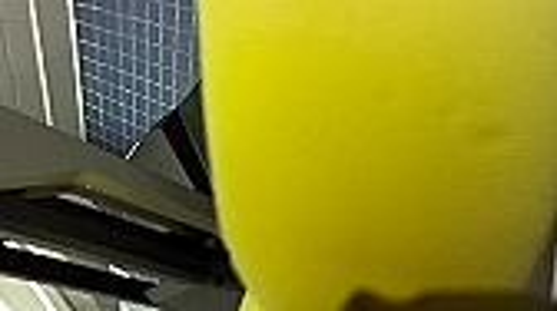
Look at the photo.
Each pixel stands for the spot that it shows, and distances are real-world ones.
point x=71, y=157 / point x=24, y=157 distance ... 26 millimetres.
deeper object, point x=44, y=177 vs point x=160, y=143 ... Point x=160, y=143.
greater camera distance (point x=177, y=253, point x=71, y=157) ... Point x=177, y=253.
